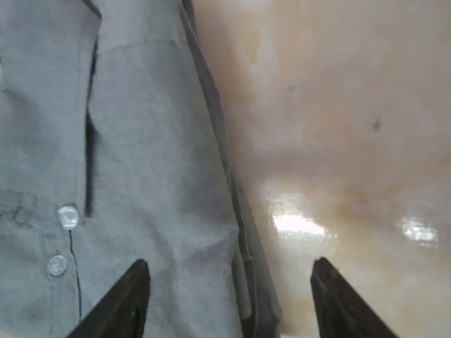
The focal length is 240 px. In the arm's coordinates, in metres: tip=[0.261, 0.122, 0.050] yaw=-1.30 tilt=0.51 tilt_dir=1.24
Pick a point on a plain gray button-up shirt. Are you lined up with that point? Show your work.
Plain gray button-up shirt: at (80, 178)
Spot straight below the gripper: (254, 225)
Offset right in the picture ≈ -0.080 m
Offset up in the picture ≈ 0.024 m
Picture right, in the arm's axes = (cos(yaw), sin(yaw)) = (cos(-1.30), sin(-1.30)) = (0.267, -0.964)
Picture up, in the arm's axes = (-sin(yaw), cos(yaw)) = (0.964, 0.267)
Move = offset right × picture right + offset up × picture up = -0.080 × (0.267, -0.964) + 0.024 × (0.964, 0.267) = (0.002, 0.084) m
Goal = tip + move = (0.261, 0.122) + (0.002, 0.084) = (0.263, 0.206) m
Length of the move = √(0.002² + 0.084²) = 0.084 m
Lined up (within 0.02 m)? 0.084 ≥ 0.02, so no
